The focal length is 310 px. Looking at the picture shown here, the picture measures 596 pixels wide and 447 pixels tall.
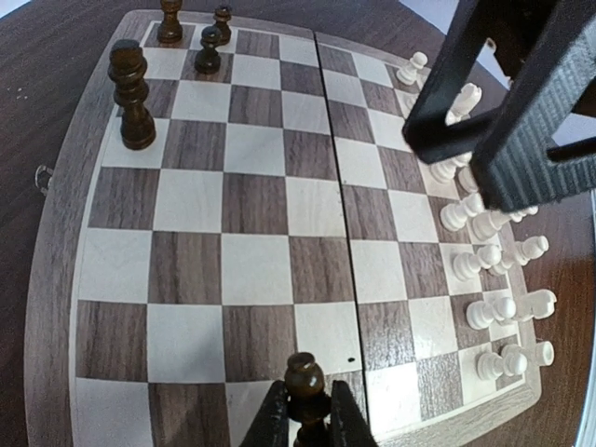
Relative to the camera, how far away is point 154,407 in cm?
9.5

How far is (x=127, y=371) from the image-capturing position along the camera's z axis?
9.6 centimetres

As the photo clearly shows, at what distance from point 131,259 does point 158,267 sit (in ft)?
0.040

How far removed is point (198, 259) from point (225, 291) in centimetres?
1.7

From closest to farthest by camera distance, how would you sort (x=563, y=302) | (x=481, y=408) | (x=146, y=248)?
(x=146, y=248), (x=481, y=408), (x=563, y=302)

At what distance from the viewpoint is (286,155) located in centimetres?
15.5

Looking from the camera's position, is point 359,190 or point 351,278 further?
point 359,190

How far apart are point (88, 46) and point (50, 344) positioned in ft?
0.705

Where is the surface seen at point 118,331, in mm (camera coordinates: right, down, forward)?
(-72, 38, 101)

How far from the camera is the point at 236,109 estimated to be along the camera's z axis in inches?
6.18

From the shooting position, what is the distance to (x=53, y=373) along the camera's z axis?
8.5cm

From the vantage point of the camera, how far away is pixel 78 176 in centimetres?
11.6

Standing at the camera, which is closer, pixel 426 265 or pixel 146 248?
pixel 146 248

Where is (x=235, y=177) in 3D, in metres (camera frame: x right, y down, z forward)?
(-0.033, -0.026, 0.141)

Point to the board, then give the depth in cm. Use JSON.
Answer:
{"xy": [56, 233], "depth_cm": 10.4}

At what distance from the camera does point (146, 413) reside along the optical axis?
93 millimetres

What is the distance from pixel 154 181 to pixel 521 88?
0.137m

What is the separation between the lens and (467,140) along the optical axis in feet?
0.315
